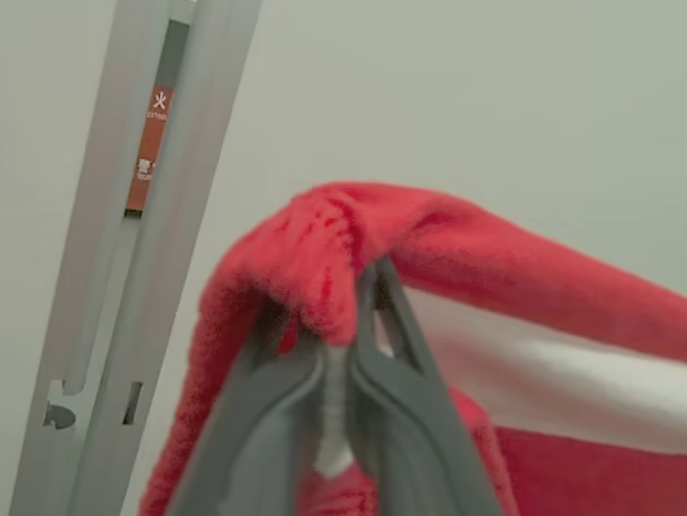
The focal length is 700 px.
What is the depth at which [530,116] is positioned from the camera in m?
0.552

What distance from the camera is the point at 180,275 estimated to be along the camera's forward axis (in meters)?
0.457

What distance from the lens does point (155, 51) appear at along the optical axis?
39.7 centimetres

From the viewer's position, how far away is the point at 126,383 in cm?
46.4

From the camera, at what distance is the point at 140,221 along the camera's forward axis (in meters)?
0.432

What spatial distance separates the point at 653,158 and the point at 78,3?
514 millimetres

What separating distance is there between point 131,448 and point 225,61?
10.85 inches

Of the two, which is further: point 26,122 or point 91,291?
point 91,291

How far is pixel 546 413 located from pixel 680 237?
2.068 ft

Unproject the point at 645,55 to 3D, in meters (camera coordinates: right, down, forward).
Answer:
(0.258, -0.173, 0.595)

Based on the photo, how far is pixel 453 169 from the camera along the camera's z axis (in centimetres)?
53.2

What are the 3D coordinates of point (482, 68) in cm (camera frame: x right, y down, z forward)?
(10.3, -14.1, 51.5)

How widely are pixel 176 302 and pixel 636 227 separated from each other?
1.462 feet

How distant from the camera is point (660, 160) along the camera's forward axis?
64.9 cm

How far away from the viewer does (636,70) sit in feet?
1.953

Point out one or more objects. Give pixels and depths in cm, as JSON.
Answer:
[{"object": "metal post", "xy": [193, 170], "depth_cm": 43.5}]

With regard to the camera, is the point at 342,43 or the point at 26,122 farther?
the point at 342,43
